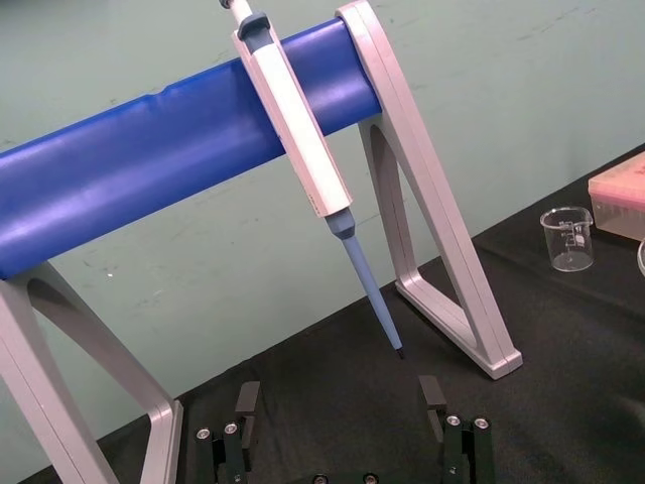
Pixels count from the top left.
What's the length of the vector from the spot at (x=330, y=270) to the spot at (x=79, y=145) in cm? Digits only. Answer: 49.7
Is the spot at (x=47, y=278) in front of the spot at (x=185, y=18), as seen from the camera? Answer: yes
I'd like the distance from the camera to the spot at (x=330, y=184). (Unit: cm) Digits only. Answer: 20.2
